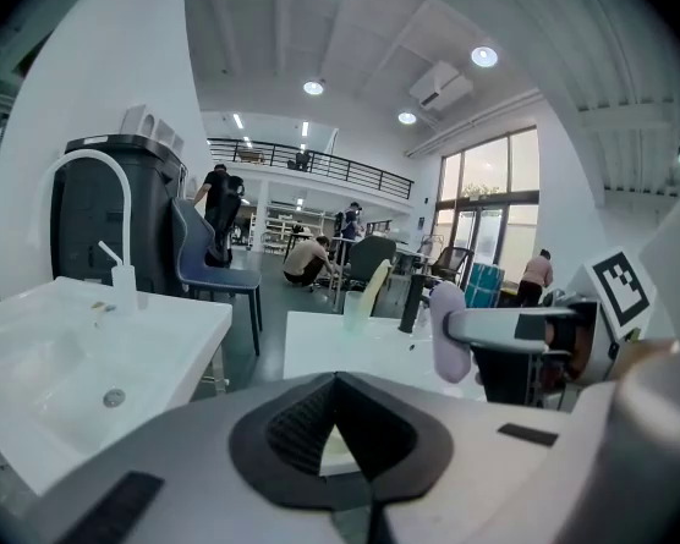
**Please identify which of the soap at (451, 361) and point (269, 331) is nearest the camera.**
the soap at (451, 361)

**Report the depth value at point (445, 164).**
15.9 feet

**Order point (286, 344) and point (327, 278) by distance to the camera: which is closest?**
point (286, 344)

